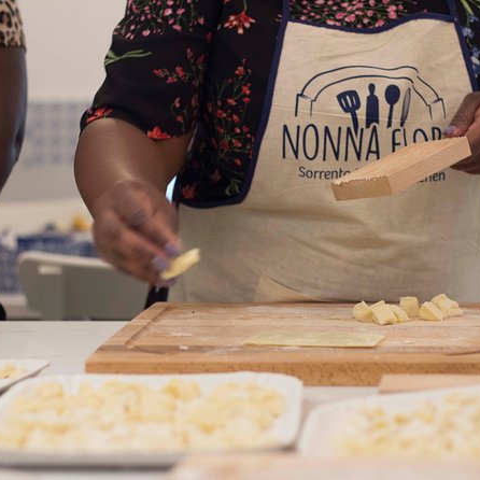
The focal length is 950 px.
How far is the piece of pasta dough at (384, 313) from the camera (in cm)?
122.9
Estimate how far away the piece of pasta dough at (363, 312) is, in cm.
125.2
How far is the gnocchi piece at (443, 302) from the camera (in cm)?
128.1
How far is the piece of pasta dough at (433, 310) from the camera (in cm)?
124.1
